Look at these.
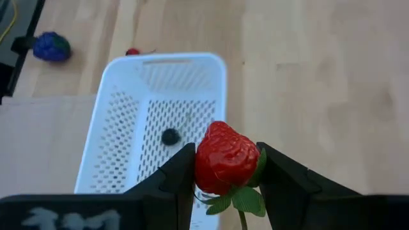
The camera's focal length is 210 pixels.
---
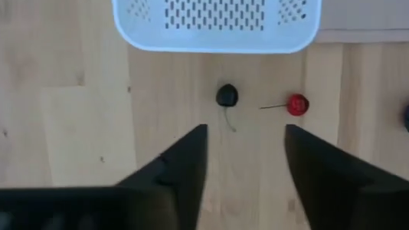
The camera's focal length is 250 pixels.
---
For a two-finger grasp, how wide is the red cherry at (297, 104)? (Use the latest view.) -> 2.4 cm
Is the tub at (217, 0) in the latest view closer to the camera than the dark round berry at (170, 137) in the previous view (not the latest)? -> Yes
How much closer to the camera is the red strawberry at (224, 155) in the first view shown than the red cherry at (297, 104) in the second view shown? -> 16.6 cm
